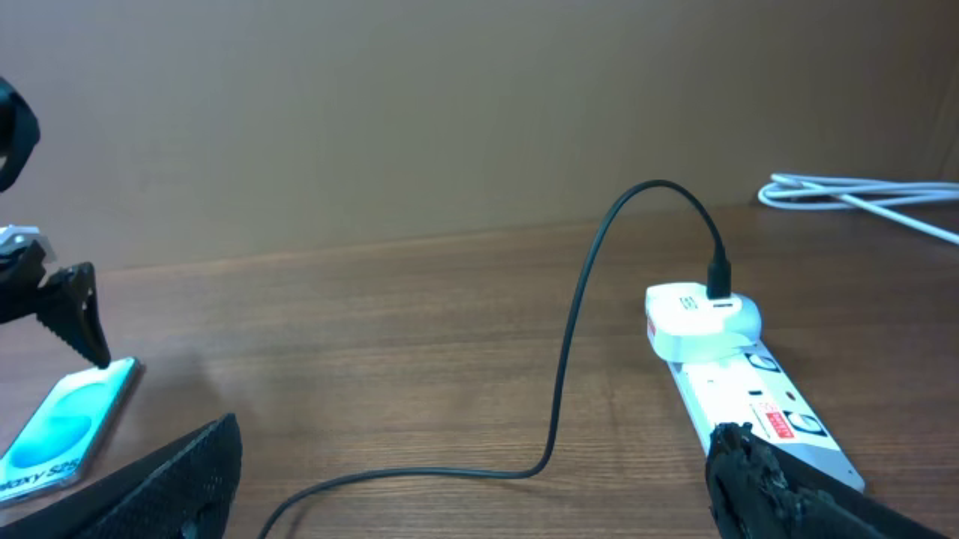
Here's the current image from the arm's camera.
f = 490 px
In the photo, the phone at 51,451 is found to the left of the gripper.
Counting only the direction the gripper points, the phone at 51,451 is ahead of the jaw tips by 196 mm.
